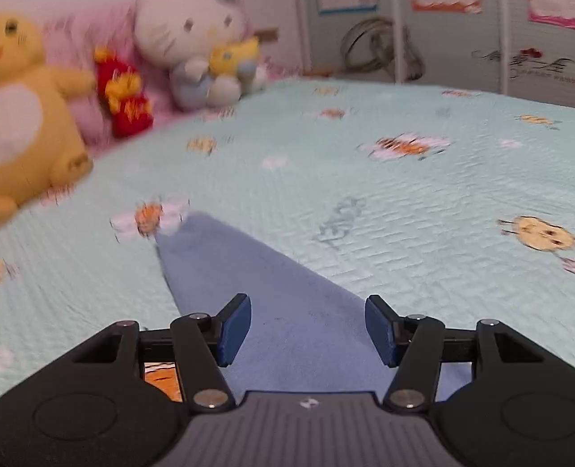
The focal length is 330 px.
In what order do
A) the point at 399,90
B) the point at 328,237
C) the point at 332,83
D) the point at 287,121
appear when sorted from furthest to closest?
the point at 332,83
the point at 399,90
the point at 287,121
the point at 328,237

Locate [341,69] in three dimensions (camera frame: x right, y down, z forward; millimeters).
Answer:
(364, -1145, 2100)

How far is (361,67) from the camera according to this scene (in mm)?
2012

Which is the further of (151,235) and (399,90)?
(399,90)

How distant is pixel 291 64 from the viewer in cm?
211.9

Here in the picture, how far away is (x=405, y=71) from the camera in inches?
73.22

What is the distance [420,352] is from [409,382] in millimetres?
13

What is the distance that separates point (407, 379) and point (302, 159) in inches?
24.16

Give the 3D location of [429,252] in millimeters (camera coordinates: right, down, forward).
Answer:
(167, 23, 368)

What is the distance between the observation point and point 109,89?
92.9cm

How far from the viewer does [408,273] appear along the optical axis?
34.7 cm

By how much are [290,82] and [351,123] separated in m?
0.740

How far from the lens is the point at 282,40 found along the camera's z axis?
1976 mm

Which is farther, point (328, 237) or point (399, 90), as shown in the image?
point (399, 90)

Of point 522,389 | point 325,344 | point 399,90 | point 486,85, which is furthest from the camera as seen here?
point 486,85

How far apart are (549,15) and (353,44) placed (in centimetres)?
131.0

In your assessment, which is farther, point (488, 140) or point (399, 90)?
point (399, 90)

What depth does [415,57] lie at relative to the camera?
69.98 inches

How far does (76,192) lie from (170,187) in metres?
0.308

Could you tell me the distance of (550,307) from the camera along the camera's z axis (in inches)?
10.25

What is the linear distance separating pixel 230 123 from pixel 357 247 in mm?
700

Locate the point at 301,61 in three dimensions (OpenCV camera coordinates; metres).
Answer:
(0.085, -1.240, 2.180)

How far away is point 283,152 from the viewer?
695mm
